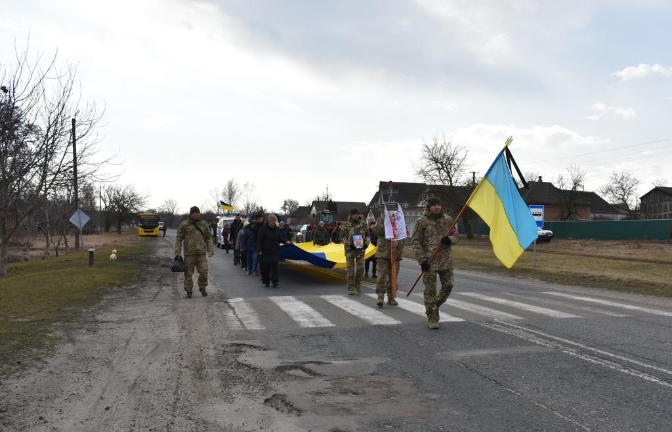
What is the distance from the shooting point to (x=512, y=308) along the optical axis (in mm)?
9688

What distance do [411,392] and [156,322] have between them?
5238 millimetres

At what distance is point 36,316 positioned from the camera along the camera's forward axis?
28.2 feet

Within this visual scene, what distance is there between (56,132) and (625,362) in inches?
612

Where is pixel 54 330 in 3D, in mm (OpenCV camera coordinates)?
(-4220, 1714, 7586)

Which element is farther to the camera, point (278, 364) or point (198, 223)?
point (198, 223)

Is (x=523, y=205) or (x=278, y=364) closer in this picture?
(x=278, y=364)

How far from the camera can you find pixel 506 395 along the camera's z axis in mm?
4641

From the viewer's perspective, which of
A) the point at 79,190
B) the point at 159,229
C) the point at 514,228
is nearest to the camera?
the point at 514,228

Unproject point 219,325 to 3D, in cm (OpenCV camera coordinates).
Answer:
(-187, 176, 815)

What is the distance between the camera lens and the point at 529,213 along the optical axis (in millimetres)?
8273

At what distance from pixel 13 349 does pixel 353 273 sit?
23.2ft

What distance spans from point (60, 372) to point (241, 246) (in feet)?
41.8

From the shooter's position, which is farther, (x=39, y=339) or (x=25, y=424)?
(x=39, y=339)

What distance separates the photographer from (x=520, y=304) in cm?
1023

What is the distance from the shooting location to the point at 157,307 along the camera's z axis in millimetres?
10125

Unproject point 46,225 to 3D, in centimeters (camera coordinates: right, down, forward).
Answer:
(-1589, 52, 2780)

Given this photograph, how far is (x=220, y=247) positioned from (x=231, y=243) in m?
6.13

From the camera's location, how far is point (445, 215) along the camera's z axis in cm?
822

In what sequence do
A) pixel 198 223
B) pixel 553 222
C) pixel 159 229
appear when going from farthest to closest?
1. pixel 159 229
2. pixel 553 222
3. pixel 198 223

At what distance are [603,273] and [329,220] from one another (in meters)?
20.2

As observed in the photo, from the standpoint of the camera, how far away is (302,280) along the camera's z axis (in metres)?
14.8

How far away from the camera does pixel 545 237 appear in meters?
46.2
